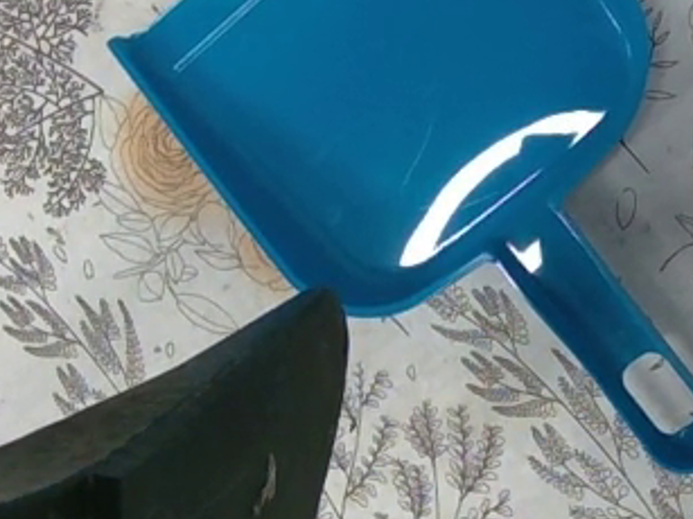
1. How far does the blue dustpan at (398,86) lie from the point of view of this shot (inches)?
10.6
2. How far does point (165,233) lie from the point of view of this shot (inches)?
11.9
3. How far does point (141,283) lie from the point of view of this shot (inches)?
12.0
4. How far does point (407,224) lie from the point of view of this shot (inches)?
10.7
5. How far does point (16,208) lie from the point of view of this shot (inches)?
12.6
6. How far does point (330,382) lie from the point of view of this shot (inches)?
5.8
